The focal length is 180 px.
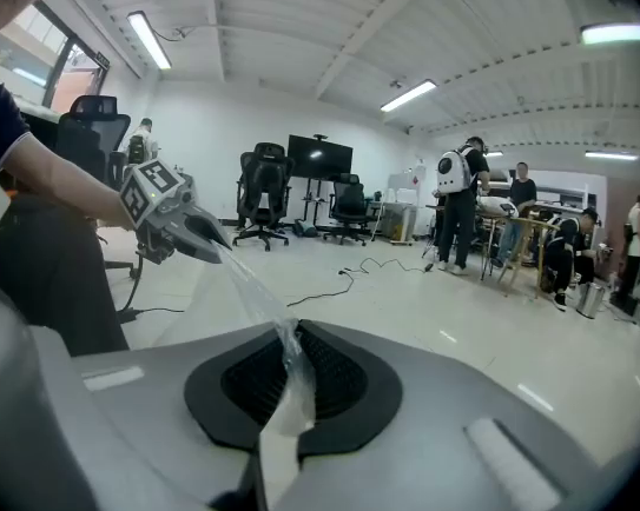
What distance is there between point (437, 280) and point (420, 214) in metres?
3.484

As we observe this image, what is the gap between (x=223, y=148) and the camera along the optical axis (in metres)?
2.534

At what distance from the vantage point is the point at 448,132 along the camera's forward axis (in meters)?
3.290

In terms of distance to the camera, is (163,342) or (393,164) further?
(393,164)

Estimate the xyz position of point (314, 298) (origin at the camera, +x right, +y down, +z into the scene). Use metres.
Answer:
(-0.032, 0.251, 1.025)

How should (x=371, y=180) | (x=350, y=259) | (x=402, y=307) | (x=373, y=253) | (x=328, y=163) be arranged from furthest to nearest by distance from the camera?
1. (x=371, y=180)
2. (x=328, y=163)
3. (x=373, y=253)
4. (x=350, y=259)
5. (x=402, y=307)

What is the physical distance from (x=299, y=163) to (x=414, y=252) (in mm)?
2427

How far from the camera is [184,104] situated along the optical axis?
1.996m

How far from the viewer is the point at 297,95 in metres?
2.684

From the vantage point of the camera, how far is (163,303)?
0.671 meters

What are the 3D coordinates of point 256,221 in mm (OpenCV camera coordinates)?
(-711, -372, 1879)

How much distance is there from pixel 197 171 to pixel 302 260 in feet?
8.587

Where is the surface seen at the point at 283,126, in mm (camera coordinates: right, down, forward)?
(-650, -2415, 2783)

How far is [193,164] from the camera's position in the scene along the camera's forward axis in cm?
242.1

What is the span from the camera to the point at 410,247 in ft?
10.207

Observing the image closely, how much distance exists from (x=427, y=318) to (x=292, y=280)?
0.867 metres

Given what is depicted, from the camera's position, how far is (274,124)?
8.891ft

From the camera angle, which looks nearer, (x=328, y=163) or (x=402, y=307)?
(x=402, y=307)

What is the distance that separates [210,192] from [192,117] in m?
1.485

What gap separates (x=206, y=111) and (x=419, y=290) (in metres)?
4.076

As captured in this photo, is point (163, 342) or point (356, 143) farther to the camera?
point (356, 143)

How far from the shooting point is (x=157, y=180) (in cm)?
18.5

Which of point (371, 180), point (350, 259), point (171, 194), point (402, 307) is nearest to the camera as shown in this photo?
point (171, 194)
